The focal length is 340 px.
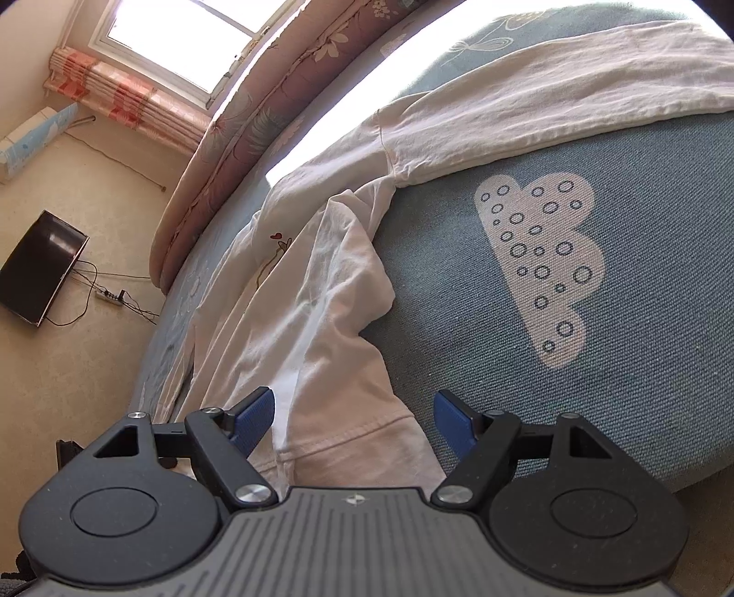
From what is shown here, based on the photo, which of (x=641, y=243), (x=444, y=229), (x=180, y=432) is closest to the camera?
(x=180, y=432)

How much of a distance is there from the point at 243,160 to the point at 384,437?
109.4 cm

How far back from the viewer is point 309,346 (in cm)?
19.8

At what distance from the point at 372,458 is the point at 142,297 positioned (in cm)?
228.9

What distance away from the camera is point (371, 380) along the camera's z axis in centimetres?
19.4

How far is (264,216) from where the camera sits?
0.407 metres

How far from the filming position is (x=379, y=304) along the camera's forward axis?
218 mm

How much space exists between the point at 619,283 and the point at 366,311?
0.146m

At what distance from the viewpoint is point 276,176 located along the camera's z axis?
2.152 ft

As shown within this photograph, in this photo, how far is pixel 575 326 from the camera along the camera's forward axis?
12.6 cm

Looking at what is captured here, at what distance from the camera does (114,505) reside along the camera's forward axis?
46mm

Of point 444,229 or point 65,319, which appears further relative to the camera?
point 65,319

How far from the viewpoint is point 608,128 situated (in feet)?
0.431

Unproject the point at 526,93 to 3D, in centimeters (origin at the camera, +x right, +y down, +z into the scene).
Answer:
(12.6, -16.5, 18.9)

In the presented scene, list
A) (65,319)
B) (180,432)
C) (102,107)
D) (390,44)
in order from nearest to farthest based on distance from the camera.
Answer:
(180,432) < (390,44) < (65,319) < (102,107)

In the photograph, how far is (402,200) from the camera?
0.880ft

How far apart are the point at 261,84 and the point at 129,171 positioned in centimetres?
211.4

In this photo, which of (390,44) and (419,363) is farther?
(390,44)

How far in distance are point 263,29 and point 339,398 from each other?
2686 mm

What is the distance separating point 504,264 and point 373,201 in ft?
0.472

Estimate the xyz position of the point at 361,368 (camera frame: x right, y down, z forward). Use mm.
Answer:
(3, 30, 196)

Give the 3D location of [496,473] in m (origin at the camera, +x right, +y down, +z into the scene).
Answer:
(0.031, 0.035, 0.065)

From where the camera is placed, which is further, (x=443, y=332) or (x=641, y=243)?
(x=443, y=332)
